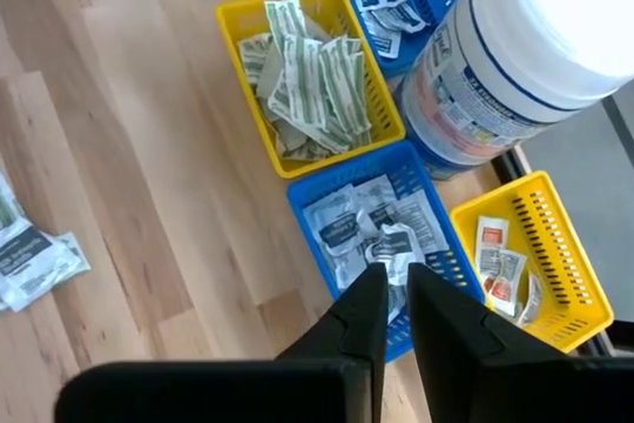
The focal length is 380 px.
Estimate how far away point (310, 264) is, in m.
0.339
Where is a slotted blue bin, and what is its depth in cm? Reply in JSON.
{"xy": [393, 160], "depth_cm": 33.7}
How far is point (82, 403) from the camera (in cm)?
3.5
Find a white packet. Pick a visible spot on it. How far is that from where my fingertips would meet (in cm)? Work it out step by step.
Where the fingertips would meet: at (401, 276), depth ≈ 10.9 cm
White packet: at (411, 212), depth ≈ 33.0 cm
Forward = object depth − fingertip depth = 33.0 − 10.9 = 22.1 cm
Right of the fingertips ≈ 3.0 cm
Down from the fingertips ≈ -1.8 cm
Distance = √(forward² + right² + down²) = √(22.1² + 3.0² + (-1.8)²) = 22.4 cm
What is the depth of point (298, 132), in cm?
33.2
